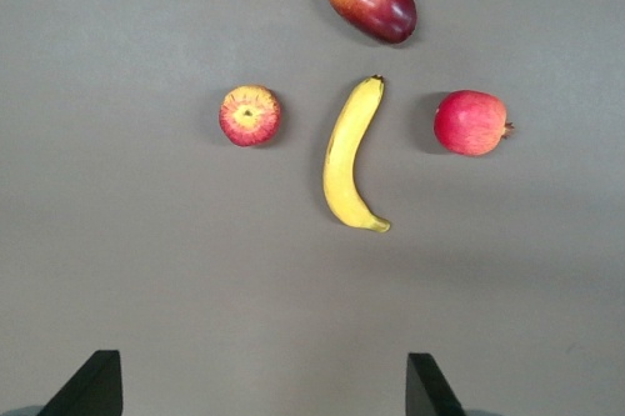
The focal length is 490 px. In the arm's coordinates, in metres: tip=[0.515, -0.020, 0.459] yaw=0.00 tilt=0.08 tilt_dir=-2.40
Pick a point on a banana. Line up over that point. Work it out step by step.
Banana: at (344, 199)
Where the gripper would land: (308, 191)
Offset right in the picture: about 0.045 m
Offset up in the picture: about -0.006 m
Picture right, in the arm's axes = (cos(yaw), sin(yaw)) = (cos(0.00), sin(0.00)) = (1.000, 0.000)
Picture up, in the arm's axes = (-sin(yaw), cos(yaw)) = (0.000, 1.000)
Move = offset right * picture right + offset up * picture up = 0.045 * (1.000, 0.000) + (-0.006) * (0.000, 1.000) = (0.045, -0.006) m
Goal = tip + move = (0.515, -0.020) + (0.045, -0.006) = (0.560, -0.026) m
Distance to move = sqrt(0.045^2 + (-0.006)^2) = 0.045 m
Lined up before the move (within 0.02 m)? 0.045 >= 0.02, so no
